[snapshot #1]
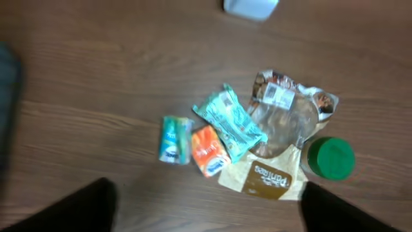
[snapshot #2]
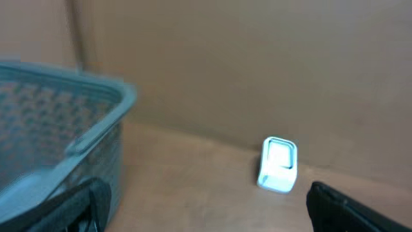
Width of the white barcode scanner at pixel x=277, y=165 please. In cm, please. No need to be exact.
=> 10 centimeters
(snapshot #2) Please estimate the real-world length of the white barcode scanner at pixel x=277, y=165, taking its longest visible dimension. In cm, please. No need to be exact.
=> 15 centimeters
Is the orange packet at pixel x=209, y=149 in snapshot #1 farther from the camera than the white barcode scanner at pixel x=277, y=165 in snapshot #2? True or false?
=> false
